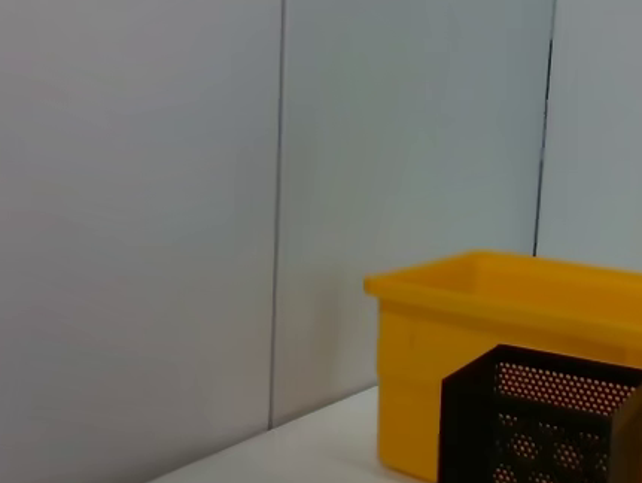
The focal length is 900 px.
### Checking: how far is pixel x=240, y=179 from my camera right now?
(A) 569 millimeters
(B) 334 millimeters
(A)

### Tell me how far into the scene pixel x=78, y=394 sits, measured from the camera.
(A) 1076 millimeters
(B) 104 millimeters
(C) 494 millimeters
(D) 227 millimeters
(C)

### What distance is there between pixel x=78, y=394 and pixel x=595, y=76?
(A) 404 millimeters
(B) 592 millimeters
(B)

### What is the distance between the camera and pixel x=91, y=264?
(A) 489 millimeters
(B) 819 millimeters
(A)

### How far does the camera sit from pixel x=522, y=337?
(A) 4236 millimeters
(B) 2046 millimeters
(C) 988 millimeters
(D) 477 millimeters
(D)

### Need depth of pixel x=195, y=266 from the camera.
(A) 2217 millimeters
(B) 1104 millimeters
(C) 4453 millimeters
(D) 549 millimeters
(D)

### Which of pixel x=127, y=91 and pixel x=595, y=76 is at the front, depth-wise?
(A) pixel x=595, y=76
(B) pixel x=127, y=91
(B)

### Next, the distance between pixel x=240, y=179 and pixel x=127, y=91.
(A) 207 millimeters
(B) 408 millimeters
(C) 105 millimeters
(C)

